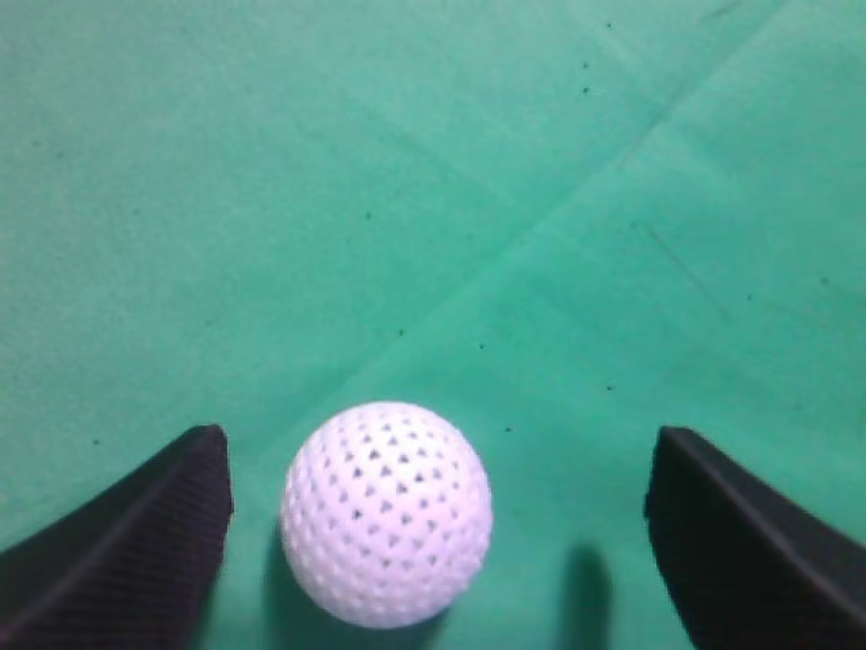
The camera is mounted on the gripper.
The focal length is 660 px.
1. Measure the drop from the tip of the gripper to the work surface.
About 3.7 centimeters
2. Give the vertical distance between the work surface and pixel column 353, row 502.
About 4.3 centimeters
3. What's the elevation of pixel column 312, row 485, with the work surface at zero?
About 3.9 centimeters
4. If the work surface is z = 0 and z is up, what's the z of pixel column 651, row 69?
About 0.0 centimeters
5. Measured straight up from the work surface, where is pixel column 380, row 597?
About 4.2 centimeters
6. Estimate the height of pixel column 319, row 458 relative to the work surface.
About 3.7 centimeters
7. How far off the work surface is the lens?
About 16.0 centimeters
